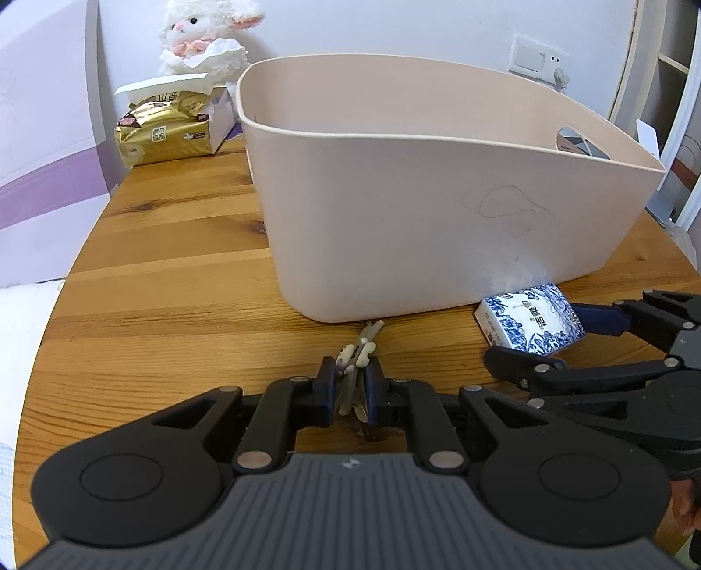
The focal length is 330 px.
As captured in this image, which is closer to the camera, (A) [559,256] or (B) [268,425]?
(B) [268,425]

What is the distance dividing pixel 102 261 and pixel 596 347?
0.39 metres

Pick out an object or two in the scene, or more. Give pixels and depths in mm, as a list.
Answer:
- bin (438, 211): 118 mm

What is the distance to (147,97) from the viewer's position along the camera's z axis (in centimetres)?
28.8

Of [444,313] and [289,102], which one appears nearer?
[444,313]

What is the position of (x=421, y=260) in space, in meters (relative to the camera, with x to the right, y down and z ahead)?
(0.031, -0.011, 0.141)

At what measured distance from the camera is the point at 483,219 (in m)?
0.13

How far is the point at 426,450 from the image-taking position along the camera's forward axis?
0.06 meters

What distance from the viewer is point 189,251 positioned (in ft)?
0.74

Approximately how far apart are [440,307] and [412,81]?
209mm

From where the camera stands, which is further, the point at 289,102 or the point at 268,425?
the point at 289,102

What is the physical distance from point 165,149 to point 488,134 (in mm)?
364

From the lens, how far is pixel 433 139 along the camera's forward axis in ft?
0.30

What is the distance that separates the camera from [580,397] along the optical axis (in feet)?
0.31

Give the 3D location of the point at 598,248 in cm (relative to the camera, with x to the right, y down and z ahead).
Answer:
(17.1, -2.6, 17.9)

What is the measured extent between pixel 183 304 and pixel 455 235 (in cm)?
16.7

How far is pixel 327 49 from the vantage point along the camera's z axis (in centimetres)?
44.8

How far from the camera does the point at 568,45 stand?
451 mm
